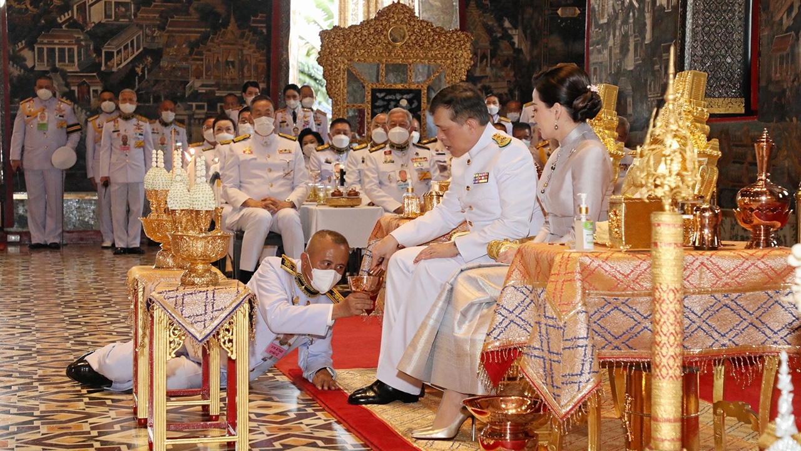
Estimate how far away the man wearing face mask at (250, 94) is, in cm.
1369.5
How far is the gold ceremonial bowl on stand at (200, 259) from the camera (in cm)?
342.8
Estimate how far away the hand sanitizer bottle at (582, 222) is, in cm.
292.6
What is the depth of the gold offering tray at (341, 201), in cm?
847.7
